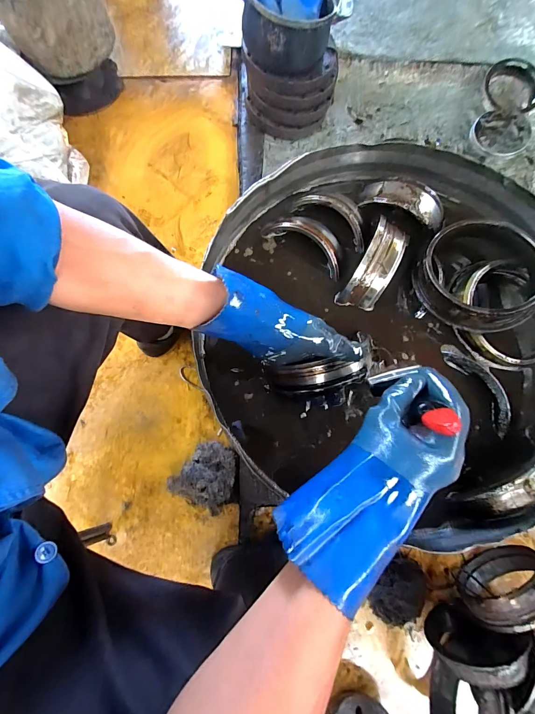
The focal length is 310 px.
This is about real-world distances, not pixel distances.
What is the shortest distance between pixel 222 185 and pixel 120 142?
360 mm

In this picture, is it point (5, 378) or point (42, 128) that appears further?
point (42, 128)

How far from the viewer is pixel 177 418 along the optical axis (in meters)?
0.801

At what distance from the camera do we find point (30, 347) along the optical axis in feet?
1.209

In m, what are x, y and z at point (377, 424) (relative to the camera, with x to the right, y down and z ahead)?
(0.099, 0.061, 0.282)

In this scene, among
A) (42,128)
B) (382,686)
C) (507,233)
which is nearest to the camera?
(507,233)

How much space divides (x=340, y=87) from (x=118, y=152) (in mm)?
730

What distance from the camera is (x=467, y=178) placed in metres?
0.510

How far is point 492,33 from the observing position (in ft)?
3.540

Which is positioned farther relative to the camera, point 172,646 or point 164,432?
point 164,432

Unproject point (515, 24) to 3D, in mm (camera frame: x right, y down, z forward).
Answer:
(864, -1161, 1097)

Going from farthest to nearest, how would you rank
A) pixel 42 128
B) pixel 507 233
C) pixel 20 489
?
pixel 42 128 → pixel 507 233 → pixel 20 489

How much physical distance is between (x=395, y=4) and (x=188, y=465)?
1.650 metres

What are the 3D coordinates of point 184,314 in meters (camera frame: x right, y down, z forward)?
(-0.091, -0.046, 0.344)

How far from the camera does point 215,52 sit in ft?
3.476

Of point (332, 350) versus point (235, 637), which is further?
point (332, 350)

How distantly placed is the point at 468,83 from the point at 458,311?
0.985m

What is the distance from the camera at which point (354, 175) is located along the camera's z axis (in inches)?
22.00

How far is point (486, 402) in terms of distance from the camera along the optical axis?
1.483 ft

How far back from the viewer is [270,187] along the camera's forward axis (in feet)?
1.705

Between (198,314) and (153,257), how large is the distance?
0.241 feet

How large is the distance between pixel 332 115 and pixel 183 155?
491 mm

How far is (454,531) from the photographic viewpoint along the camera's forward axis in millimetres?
410
